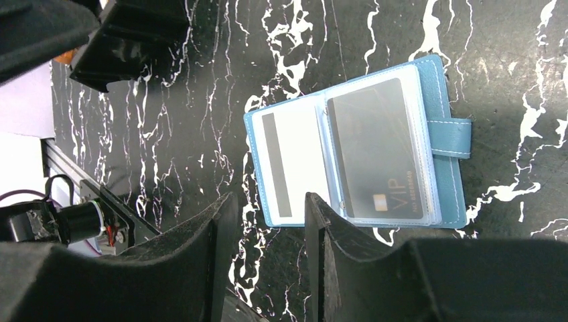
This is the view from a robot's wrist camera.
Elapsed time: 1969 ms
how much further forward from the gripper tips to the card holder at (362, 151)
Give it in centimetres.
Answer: Approx. 4.7 cm.
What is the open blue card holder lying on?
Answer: It is lying on a black surface with a white marble-like pattern.
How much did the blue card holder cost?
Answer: Can't tell from the photo
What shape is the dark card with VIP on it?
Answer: Rectangular
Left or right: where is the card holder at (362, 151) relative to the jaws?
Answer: Right.
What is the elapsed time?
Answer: 1969 ms
